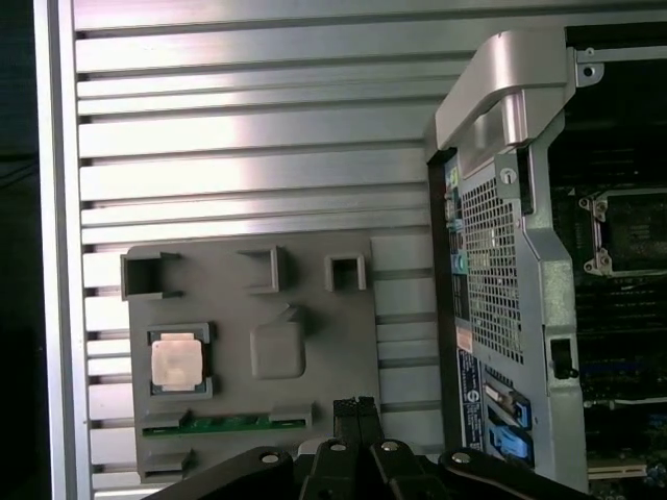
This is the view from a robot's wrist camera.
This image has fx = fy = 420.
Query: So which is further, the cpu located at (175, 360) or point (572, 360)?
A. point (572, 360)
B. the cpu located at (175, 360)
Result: B
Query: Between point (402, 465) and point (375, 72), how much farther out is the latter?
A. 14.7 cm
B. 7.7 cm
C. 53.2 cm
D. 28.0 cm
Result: D
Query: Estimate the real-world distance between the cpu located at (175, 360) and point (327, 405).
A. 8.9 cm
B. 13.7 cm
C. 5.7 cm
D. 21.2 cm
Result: B
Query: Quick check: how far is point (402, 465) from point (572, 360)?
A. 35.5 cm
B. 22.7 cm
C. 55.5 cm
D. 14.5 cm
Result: D
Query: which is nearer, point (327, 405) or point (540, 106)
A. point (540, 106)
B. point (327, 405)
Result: A
